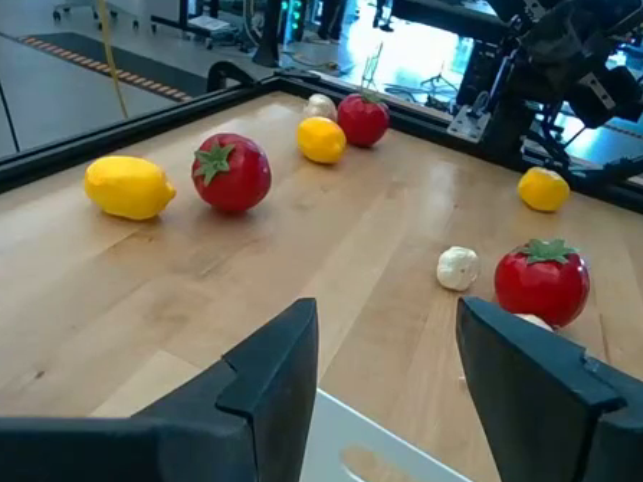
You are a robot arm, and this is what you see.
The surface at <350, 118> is 0.037 metres above the table.
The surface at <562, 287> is 0.051 metres above the table.
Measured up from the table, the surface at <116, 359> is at 0.000 metres.
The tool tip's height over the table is 0.156 metres.
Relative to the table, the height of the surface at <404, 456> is 0.076 metres.
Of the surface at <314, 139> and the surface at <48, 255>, the surface at <48, 255> is lower.
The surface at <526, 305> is 0.029 metres above the table.
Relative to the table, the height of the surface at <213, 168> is 0.048 metres.
